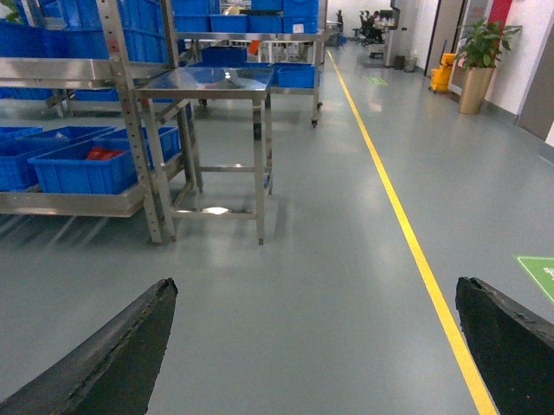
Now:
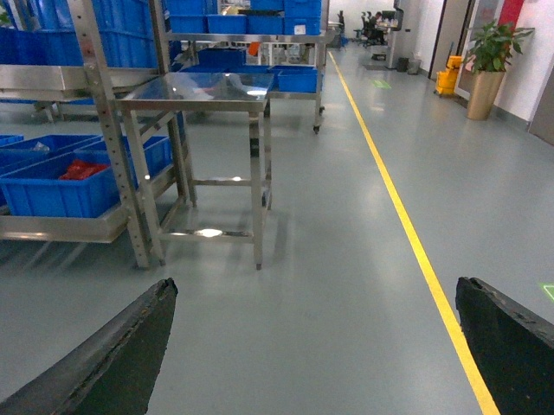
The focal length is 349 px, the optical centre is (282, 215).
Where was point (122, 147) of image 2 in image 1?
[140, 132]
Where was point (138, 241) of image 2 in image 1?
[153, 218]
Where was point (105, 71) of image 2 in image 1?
[127, 64]
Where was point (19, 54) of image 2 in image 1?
[46, 50]
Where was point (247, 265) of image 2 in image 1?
[250, 241]
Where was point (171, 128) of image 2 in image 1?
[180, 119]
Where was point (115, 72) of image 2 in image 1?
[133, 65]
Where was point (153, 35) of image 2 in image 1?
[164, 33]
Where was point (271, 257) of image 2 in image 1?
[272, 234]
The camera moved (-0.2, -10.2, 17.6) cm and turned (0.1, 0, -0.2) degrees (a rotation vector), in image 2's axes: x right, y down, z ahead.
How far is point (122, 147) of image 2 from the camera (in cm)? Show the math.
In image 1: (140, 132)
Lens distortion: small
Corrected for the turn = (140, 132) rotated by (-0.1, 0, 0.2) degrees = (140, 132)
Parallax in x = 140 - 122 = 18 px
Pixels from centre = 140 - 282 = -142 px
Depth = (focal length * move right - pixels from centre * move ahead) / parallax = (349 * (-0.2) - (-142) * 17.6) / 18 = (-69.8 - (-2499.2)) / 18 = 2429.4 / 18 = 135.0 cm
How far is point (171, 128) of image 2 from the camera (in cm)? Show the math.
In image 1: (180, 119)
Lens distortion: small
Corrected for the turn = (180, 119) rotated by (-0.1, 0, 0.2) degrees = (180, 119)
Parallax in x = 180 - 171 = 9 px, too small to triangulate
Estimated depth: about 189.6 cm
